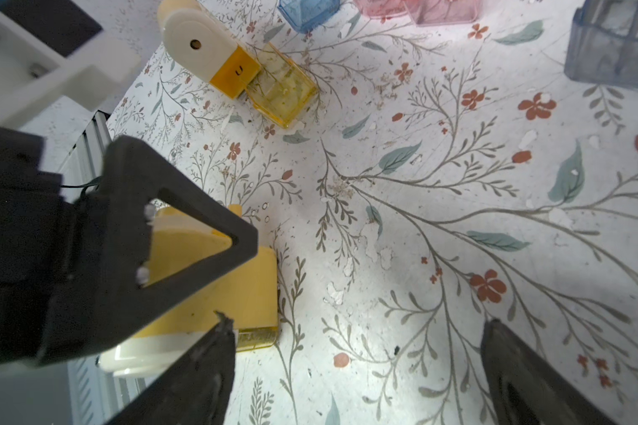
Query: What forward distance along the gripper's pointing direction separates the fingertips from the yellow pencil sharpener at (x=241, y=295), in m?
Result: 0.061 metres
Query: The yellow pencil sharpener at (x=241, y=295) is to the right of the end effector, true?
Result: nope
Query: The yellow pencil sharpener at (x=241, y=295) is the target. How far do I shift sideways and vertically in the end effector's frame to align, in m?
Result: left by 0.073 metres, down by 0.046 metres
